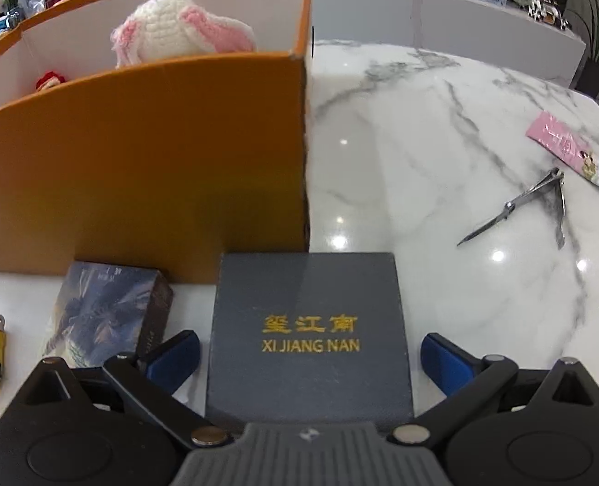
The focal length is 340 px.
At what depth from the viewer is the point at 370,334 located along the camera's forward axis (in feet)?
0.361

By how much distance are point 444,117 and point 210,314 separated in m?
0.234

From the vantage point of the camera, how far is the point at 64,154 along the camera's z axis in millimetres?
96

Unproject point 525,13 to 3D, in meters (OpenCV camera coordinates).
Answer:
(0.914, -0.966, 0.946)

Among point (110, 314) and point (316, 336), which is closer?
point (316, 336)

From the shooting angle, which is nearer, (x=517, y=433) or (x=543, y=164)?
(x=517, y=433)

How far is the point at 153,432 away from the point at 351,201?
169 millimetres

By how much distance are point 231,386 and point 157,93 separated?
89 mm

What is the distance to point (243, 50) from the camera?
19.9 cm

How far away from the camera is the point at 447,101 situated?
269 millimetres

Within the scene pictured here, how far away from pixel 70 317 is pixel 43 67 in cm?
29.6

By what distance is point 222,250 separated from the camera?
14.2cm

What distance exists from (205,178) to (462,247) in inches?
5.72

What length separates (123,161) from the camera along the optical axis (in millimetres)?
101

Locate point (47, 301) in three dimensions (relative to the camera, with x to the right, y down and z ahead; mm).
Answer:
(-153, 34, 165)

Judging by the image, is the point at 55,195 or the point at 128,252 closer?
the point at 55,195

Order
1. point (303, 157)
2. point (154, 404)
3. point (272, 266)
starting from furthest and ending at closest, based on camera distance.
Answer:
point (272, 266), point (303, 157), point (154, 404)

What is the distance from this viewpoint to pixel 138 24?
0.154m

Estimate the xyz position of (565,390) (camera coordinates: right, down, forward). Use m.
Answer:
(0.073, 0.040, 0.067)

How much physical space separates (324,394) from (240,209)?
0.069 meters

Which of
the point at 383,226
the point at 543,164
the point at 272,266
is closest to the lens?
the point at 272,266

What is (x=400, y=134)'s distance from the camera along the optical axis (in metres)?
0.239

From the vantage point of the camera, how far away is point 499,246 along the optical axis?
0.594ft
